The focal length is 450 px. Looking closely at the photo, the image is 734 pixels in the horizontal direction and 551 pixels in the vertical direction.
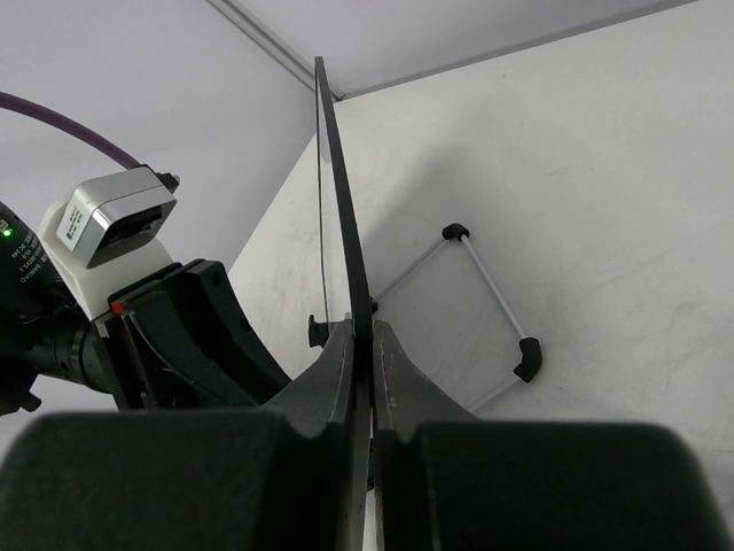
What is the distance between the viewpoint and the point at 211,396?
0.751 feet

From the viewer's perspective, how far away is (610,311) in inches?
9.45

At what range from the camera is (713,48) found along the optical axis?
0.27 meters

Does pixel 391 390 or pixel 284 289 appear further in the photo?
pixel 284 289

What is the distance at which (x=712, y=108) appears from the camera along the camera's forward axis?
0.824 feet

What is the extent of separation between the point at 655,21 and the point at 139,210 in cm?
36.2

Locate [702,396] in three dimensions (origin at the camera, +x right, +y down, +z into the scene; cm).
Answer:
(14.4, 5.0, 19.1)

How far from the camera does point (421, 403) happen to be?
8.1 cm

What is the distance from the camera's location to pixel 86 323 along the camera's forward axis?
0.846 ft

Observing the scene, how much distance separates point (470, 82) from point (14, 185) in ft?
2.25

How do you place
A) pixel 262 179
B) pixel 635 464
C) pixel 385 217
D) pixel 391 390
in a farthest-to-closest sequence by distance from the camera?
pixel 262 179 > pixel 385 217 > pixel 391 390 > pixel 635 464

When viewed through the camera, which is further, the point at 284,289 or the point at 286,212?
the point at 286,212

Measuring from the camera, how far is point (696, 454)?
7.22 inches

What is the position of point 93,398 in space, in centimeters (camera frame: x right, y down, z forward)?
(-50.4, 21.5, 81.2)

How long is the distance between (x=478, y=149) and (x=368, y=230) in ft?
0.47

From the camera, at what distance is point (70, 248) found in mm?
210

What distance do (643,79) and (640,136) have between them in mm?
51
